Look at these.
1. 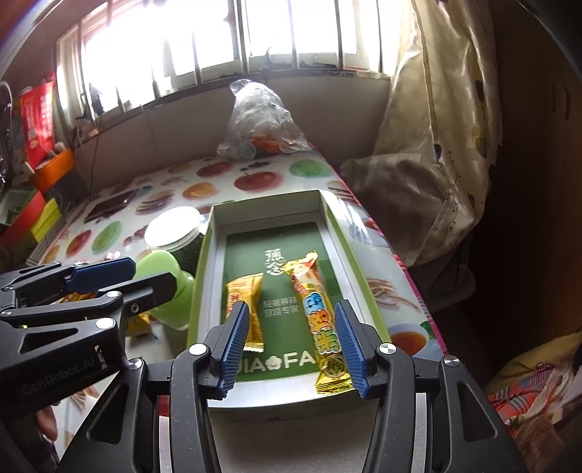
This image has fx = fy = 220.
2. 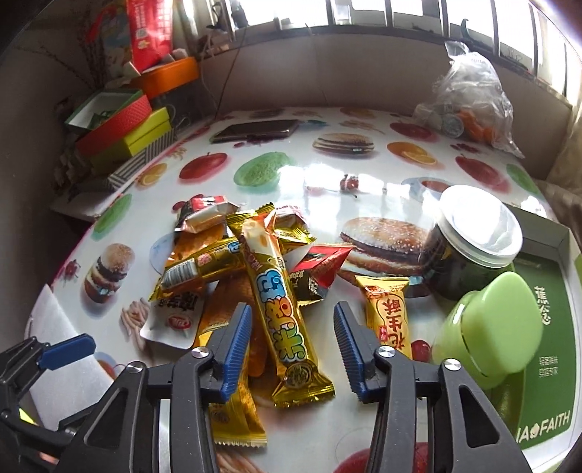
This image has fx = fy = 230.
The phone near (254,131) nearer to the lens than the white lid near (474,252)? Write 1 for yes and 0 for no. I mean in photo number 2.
0

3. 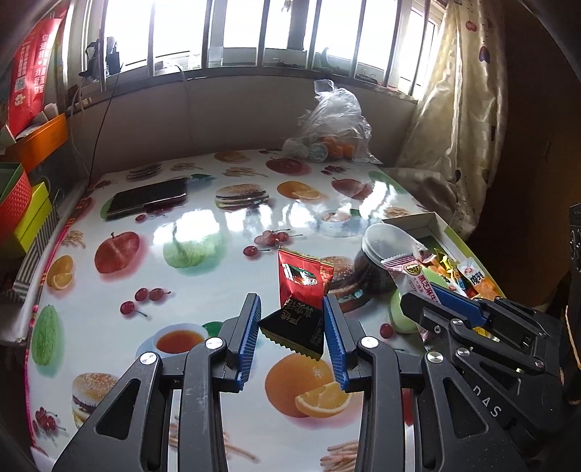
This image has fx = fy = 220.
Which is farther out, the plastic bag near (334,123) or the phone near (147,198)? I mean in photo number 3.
The plastic bag.

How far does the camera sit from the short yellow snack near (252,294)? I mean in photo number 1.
7.7 inches.

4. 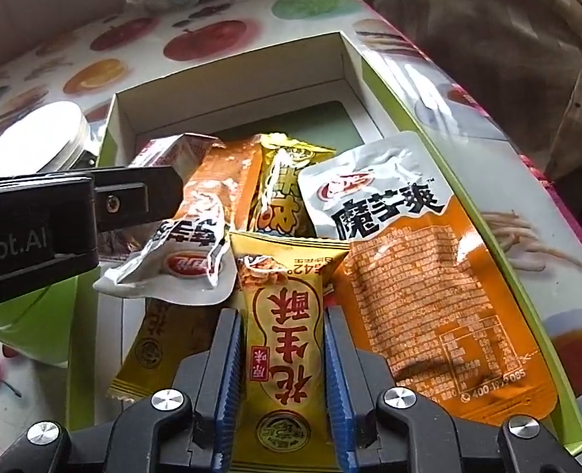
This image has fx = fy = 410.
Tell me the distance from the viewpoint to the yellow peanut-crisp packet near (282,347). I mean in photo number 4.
4.1 inches.

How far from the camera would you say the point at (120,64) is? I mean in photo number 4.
14.0 inches.

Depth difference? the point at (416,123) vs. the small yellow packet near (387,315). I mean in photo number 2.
10.2 inches.

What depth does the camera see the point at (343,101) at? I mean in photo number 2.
19.4 inches.

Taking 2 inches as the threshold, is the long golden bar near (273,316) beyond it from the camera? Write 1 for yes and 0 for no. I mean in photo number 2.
1

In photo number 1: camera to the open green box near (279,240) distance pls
10.8 inches.

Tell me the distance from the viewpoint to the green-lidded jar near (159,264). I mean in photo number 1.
6.8 inches.

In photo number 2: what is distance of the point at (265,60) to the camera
18.5 inches.

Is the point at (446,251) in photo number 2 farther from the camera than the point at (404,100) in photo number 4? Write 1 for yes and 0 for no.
0

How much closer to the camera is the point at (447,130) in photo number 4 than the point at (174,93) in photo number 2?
10.8 inches.

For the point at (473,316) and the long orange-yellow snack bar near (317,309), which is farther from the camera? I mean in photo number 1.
The point at (473,316).

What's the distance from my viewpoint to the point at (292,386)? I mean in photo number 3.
6.8 inches.

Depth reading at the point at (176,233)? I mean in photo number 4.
6.3 inches.

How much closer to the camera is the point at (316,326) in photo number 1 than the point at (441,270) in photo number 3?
4.2 inches.

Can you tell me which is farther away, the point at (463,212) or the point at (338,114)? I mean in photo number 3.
The point at (463,212).

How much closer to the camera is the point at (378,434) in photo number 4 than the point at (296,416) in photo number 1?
2.2 inches.

